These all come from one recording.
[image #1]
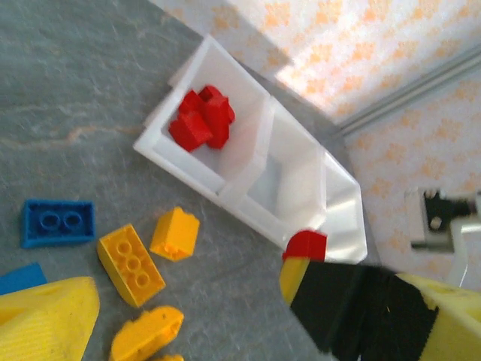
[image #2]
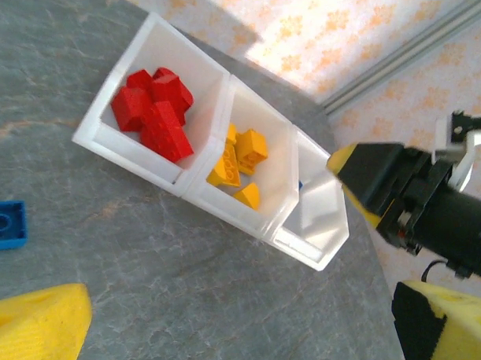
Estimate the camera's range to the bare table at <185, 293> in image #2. It's roughly 31.9 cm from the lens.
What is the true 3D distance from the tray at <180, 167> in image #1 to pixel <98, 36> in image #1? Straight line: 19.6 cm.
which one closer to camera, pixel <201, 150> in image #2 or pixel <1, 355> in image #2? It's pixel <1, 355> in image #2.
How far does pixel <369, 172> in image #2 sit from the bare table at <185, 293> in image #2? It's about 21.5 cm.
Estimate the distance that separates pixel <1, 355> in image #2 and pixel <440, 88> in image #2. Close to 79.7 cm.
